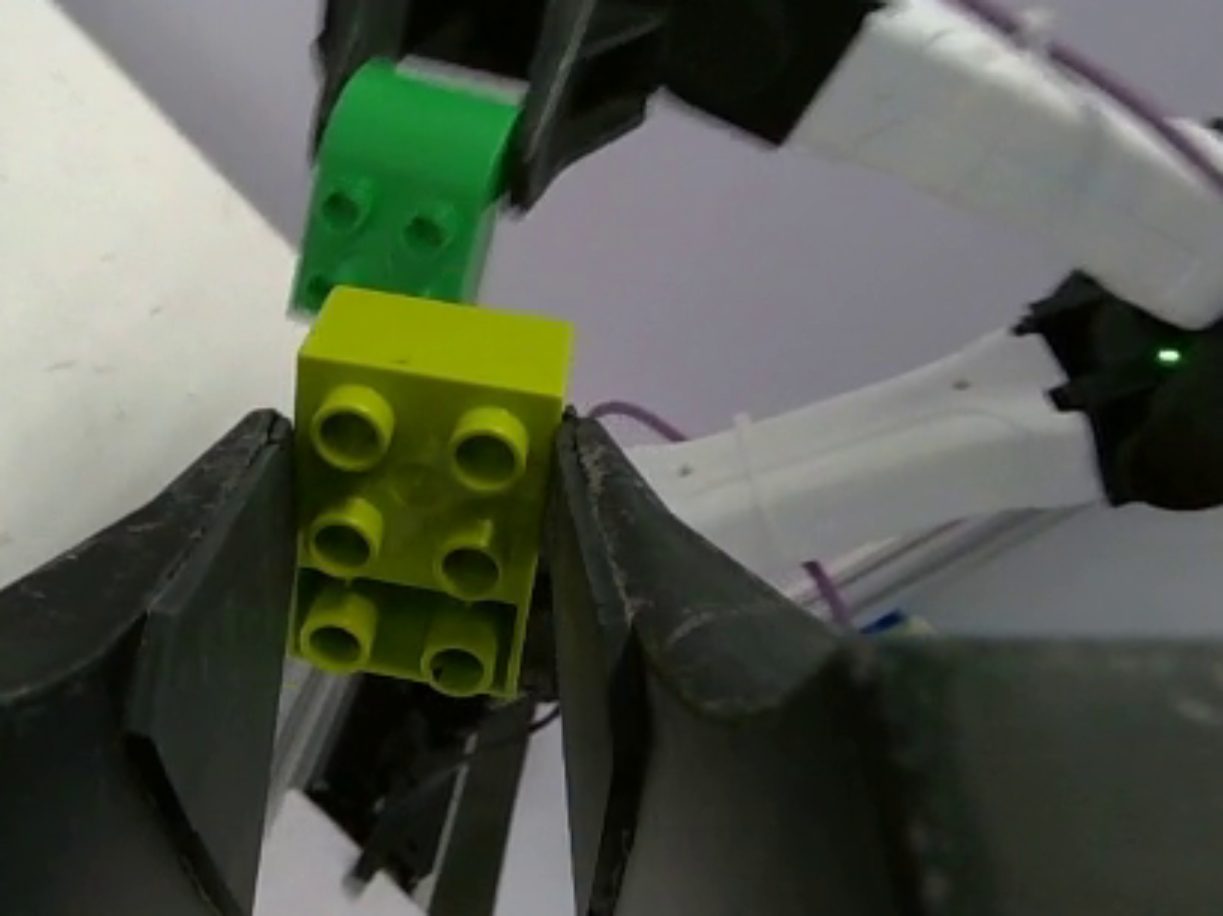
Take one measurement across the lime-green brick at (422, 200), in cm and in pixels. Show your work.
True span ≈ 3.3 cm
Edge pixels: (315, 181), (498, 214)
Span in pixels = √((498 - 315)² + (214 - 181)²) = 186 px
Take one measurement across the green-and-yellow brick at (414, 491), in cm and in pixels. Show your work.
True span ≈ 4.9 cm
Edge pixels: (386, 675), (443, 304)
Span in pixels = √((443 - 386)² + (675 - 304)²) = 375 px
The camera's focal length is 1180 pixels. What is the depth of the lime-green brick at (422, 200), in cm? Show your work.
Depth = focal length · true span / span in pixels = 1180 · 3.3 / 186 = 20.9 cm
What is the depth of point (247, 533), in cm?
11.0
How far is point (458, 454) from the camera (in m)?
0.135
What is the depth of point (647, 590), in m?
0.088
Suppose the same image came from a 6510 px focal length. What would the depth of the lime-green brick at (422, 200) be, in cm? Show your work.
Depth = focal length · true span / span in pixels = 6510 · 3.3 / 186 = 115.5 cm
